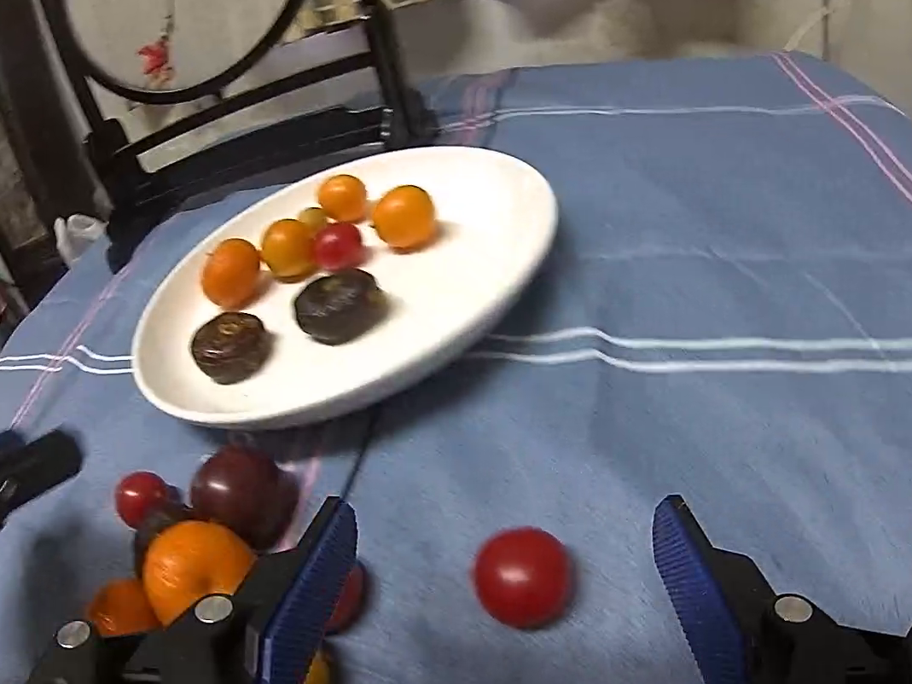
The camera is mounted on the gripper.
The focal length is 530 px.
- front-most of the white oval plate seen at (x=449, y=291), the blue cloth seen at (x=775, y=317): blue cloth
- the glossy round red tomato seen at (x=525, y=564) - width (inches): 1.1
